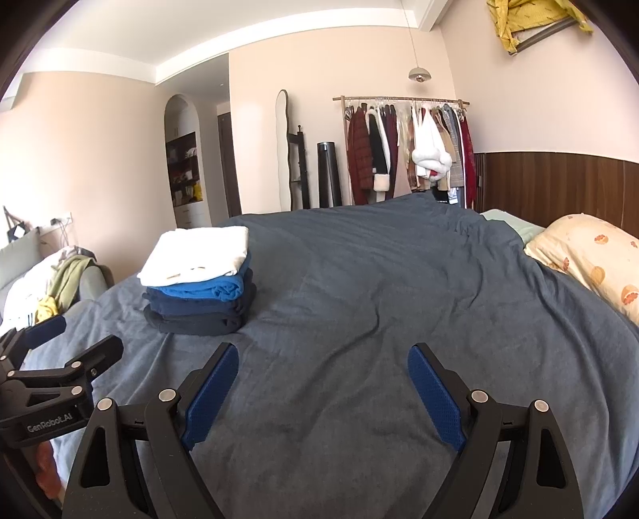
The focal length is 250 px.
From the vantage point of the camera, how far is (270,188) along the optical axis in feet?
6.825

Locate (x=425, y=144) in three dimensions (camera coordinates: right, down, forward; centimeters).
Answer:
(66.3, -83.3, 132.5)

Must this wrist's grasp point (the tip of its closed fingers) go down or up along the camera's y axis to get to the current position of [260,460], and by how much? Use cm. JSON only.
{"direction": "down", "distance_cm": 16.2}

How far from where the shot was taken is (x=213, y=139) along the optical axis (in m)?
3.044

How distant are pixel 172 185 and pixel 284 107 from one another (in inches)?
111.32

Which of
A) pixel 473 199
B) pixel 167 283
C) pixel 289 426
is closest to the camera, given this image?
pixel 289 426

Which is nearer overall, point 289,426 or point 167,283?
point 289,426

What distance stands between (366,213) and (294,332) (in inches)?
42.02

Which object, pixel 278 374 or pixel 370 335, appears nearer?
pixel 278 374

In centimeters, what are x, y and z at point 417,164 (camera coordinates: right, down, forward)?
(62.3, -71.9, 141.5)

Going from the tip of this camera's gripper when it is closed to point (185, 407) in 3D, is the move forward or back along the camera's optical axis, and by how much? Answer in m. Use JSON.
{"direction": "back", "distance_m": 0.066}

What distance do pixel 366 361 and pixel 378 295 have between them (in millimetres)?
217

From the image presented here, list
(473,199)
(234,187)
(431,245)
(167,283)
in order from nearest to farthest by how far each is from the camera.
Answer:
1. (167,283)
2. (431,245)
3. (473,199)
4. (234,187)

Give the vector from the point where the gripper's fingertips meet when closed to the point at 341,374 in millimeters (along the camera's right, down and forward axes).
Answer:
(26, 107, 204)

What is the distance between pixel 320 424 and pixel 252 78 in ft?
8.178

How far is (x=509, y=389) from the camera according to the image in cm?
23.7

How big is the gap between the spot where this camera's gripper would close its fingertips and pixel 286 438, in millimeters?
187

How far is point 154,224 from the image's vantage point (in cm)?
215.2

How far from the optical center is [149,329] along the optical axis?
18.07 inches

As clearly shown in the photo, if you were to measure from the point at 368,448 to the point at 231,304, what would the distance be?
348 mm

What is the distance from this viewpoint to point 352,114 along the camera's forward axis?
1.458m

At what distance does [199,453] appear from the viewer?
0.198 metres

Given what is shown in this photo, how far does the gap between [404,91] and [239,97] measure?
58.02 inches

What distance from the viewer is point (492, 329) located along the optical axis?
1.206 feet

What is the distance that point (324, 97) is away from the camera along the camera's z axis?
1661mm

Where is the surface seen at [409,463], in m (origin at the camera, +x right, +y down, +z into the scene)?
(0.088, 0.191, 0.183)

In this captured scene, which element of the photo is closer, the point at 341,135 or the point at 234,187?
the point at 341,135
